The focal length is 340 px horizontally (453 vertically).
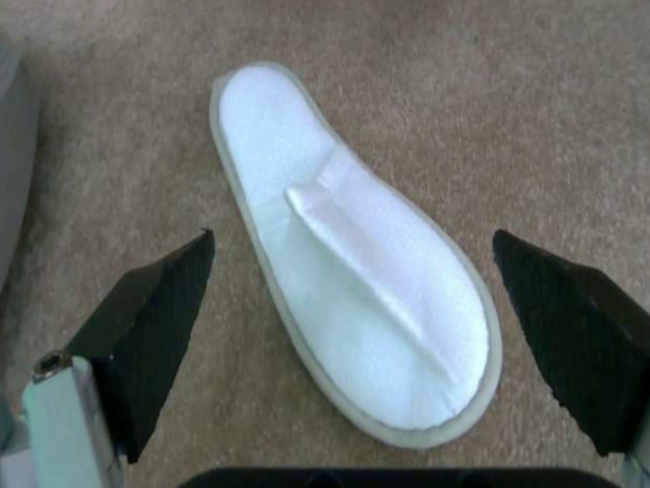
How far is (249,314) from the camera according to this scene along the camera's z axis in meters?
0.234

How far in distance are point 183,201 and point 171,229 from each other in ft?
0.070

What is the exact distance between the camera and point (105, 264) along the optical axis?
25.6 centimetres

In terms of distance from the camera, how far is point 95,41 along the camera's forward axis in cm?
37.8

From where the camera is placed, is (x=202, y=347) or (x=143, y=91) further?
(x=143, y=91)

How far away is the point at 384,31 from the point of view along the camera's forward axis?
1.161 feet

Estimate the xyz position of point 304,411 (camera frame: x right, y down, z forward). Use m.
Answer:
(-0.012, 0.075, 0.205)

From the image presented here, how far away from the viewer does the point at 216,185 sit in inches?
11.15

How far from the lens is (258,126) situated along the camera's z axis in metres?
0.272

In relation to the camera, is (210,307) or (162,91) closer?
(210,307)

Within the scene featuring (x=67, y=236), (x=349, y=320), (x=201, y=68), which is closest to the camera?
(x=349, y=320)

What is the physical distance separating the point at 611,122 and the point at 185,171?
1.170 ft

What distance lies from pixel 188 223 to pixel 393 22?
0.258 meters

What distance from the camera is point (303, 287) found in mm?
223

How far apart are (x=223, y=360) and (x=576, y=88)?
336mm

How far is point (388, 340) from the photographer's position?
196 mm

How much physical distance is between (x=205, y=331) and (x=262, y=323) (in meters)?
0.039

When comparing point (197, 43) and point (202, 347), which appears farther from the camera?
point (197, 43)

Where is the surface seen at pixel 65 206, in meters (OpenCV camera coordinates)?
(-0.213, -0.023, 0.281)

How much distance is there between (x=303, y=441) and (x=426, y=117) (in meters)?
0.221

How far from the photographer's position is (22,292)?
0.252m

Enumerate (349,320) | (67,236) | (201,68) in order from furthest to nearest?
(201,68), (67,236), (349,320)

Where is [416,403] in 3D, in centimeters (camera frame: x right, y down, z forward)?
(5.0, 6.6, 18.7)
